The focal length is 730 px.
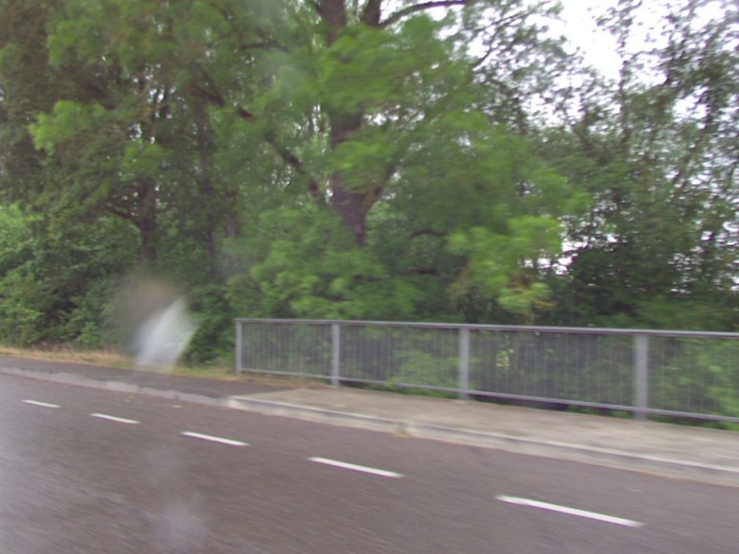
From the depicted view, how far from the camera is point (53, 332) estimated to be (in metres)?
19.1

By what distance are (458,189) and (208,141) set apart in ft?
24.8

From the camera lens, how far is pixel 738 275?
12958 mm

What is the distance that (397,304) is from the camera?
40.0ft

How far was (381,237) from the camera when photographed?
1309 cm

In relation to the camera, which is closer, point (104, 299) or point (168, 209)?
point (168, 209)

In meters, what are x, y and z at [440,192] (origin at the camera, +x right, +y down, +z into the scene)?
(1.32, -1.51, 13.52)

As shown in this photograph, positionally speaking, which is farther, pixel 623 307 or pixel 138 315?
pixel 138 315

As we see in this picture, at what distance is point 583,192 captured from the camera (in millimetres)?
11587

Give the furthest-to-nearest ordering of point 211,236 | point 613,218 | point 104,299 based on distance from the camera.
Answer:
point 104,299 → point 211,236 → point 613,218

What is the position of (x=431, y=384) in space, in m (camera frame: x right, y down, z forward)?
(0.93, 1.56, 10.85)

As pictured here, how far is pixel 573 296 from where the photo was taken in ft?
47.8

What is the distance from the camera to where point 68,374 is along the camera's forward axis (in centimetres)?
1299

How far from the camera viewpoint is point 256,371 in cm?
1188

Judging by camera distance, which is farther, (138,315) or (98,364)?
(138,315)

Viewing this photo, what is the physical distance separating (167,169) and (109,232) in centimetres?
720

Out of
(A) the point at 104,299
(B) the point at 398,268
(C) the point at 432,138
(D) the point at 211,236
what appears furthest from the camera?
(A) the point at 104,299

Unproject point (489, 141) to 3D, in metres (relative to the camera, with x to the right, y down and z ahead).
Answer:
(2.06, -2.26, 12.59)

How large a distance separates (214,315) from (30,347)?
7.23m

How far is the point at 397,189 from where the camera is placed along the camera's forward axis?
13.7m

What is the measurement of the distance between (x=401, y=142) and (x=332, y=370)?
3904 millimetres

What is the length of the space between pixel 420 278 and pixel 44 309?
36.7 feet

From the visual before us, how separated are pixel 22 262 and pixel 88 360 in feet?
23.6
